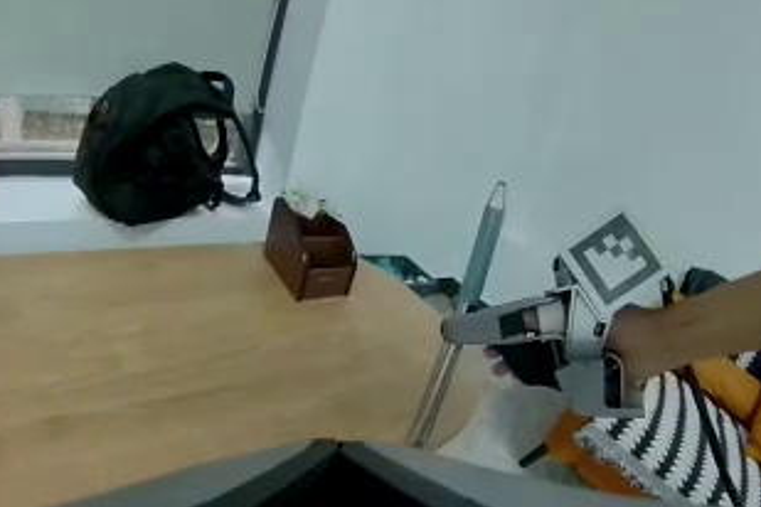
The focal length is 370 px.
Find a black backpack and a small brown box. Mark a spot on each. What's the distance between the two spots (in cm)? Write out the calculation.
Black backpack: at (141, 168), depth ≈ 73.9 cm
Small brown box: at (311, 254), depth ≈ 60.0 cm
Gap in the image plane ≈ 42.2 cm
Depth gap = 73.9 − 60.0 = 13.9 cm
Straight-line distance = √(gap in the image plane² + depth gap²) = √(42.2² + 13.9²) = 44.4 cm
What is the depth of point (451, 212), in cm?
139.2
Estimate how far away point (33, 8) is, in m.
0.63
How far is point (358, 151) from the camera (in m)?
1.04
